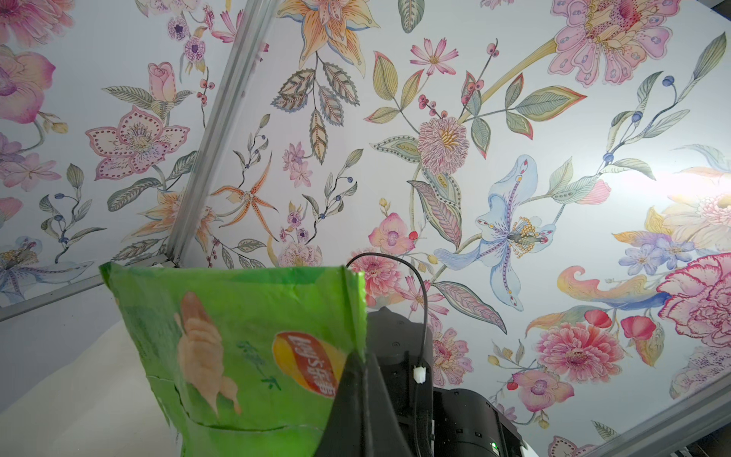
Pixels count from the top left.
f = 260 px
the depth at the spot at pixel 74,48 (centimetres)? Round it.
36 centimetres.
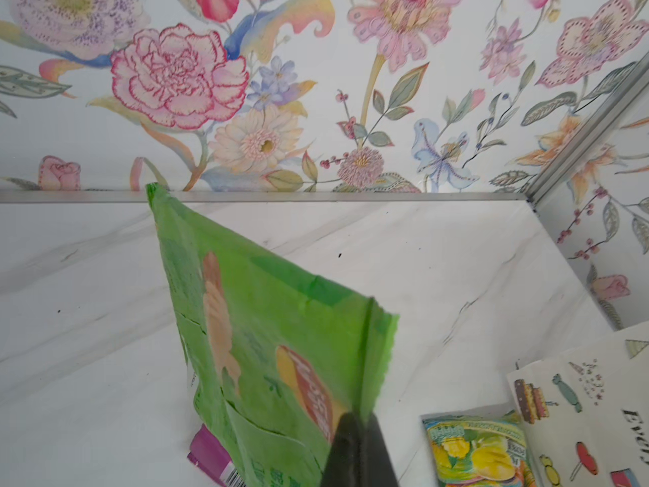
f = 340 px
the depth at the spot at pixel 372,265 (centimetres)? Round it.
54 centimetres.
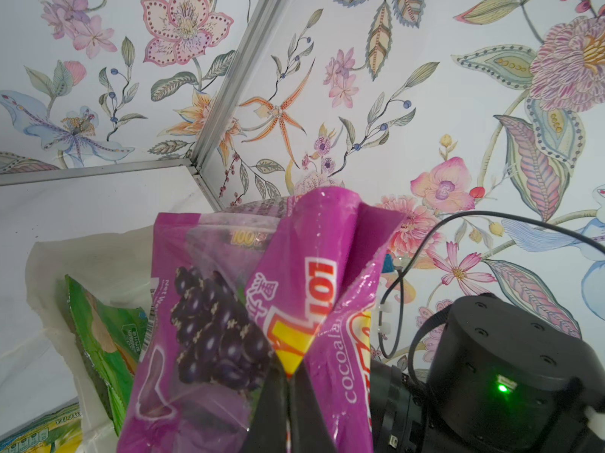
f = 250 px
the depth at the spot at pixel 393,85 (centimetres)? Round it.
43 centimetres.
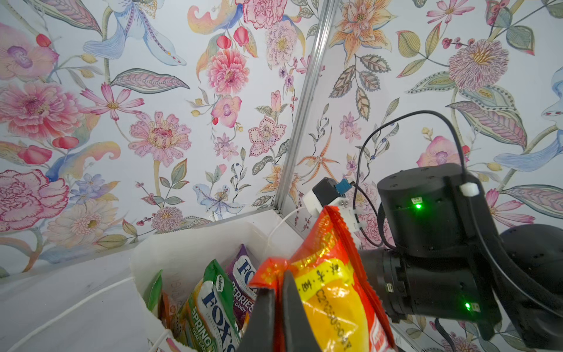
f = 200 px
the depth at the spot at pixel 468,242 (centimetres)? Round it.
15 centimetres.
